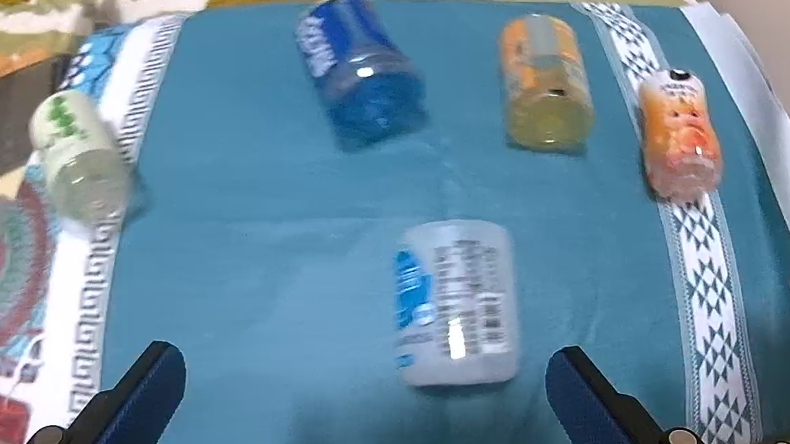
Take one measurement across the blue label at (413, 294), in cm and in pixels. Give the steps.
True size ≈ 3.6 cm
Edges: (410, 252), (416, 323)
Size in the image = sqrt((416 - 410)^2 + (323 - 252)^2) = 71 px
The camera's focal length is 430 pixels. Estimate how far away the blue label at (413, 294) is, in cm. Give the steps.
Distance from the camera = focal length * true size / size in the image = 430 * 3.6 / 71 = 21.8 cm
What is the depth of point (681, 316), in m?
0.231
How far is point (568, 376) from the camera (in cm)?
9.6
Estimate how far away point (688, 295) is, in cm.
23.6
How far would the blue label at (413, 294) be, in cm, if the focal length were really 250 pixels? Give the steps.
Distance from the camera = focal length * true size / size in the image = 250 * 3.6 / 71 = 12.7 cm
